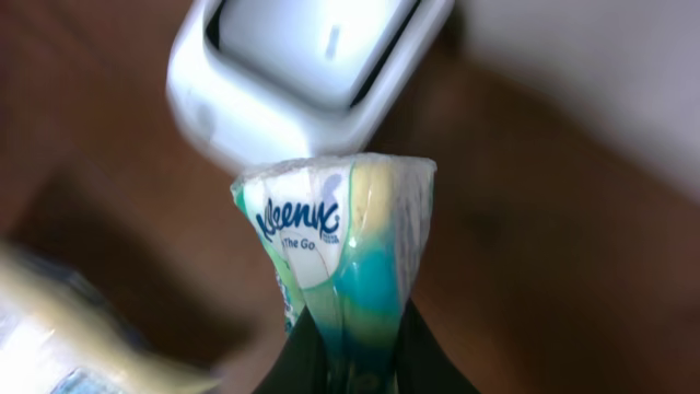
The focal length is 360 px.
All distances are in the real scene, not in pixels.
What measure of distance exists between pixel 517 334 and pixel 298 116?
6.69 inches

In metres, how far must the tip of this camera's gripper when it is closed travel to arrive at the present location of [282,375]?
0.038

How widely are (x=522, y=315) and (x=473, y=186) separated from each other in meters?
0.079

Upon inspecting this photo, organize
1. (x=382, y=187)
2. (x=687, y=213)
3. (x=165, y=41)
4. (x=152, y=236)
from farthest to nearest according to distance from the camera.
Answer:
(x=687, y=213), (x=165, y=41), (x=152, y=236), (x=382, y=187)

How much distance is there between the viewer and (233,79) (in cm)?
14.2

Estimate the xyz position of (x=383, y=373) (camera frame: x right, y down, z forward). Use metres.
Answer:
(0.007, 0.032, 0.063)

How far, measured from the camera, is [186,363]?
0.175 meters

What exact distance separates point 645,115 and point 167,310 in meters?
0.295

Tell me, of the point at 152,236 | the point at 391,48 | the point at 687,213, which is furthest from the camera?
the point at 687,213

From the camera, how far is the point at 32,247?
0.581 feet

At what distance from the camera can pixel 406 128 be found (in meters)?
0.217

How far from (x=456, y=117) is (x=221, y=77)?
145 mm

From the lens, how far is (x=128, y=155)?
0.193 metres

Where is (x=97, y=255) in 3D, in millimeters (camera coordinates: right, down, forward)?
(-128, 31, 180)

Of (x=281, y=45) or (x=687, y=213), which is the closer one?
(x=281, y=45)

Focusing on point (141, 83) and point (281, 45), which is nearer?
point (281, 45)

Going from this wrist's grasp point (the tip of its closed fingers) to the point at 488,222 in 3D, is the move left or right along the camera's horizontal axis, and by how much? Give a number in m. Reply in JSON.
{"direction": "right", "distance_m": 0.085}

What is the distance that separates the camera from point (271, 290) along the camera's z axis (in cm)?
18.7

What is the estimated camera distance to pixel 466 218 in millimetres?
210

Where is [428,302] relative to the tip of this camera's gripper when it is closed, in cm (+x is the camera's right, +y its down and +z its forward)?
(4.5, 2.5, 10.2)

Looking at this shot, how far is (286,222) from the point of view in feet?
0.257

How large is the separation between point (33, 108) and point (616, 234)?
0.349 metres

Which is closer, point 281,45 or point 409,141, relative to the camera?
point 281,45

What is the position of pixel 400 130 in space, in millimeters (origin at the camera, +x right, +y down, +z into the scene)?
(33, -39, 217)

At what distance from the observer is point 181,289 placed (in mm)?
182

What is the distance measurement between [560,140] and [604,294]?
9.9 cm

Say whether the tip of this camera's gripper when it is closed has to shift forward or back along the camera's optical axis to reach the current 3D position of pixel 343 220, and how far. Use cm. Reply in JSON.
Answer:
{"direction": "back", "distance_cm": 2.3}
